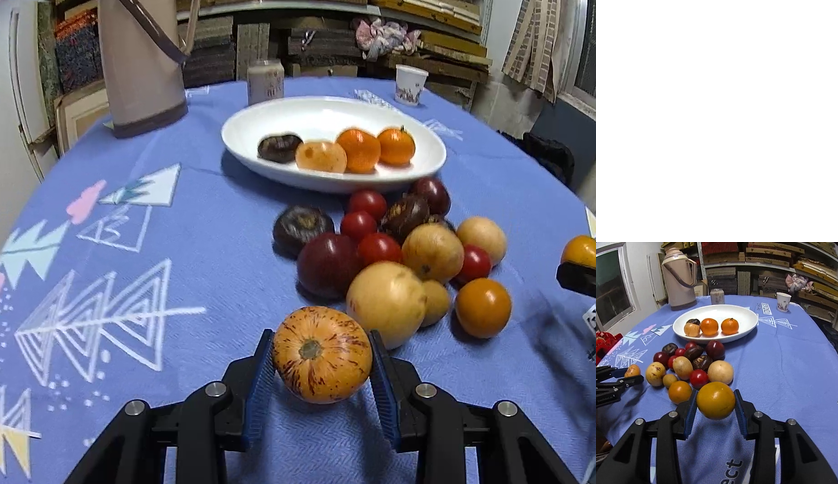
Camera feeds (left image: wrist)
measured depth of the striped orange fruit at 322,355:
9.3 cm.
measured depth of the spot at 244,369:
8.8 cm.
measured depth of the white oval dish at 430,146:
30.1 cm.
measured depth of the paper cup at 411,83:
49.4 cm.
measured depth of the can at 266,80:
41.6 cm.
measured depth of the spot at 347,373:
8.9 cm.
